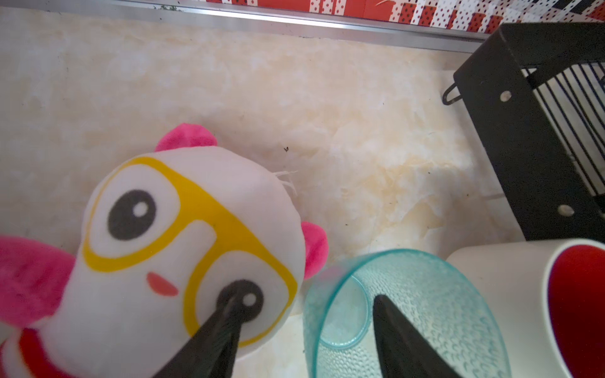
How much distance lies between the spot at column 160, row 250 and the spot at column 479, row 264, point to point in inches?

Looks like 7.7 inches.

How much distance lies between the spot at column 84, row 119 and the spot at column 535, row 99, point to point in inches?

Looks like 14.4 inches.

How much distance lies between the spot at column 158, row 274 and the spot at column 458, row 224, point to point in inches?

Looks like 9.4 inches.

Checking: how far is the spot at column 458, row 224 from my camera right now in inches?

The spot at column 458, row 224 sits about 8.1 inches away.

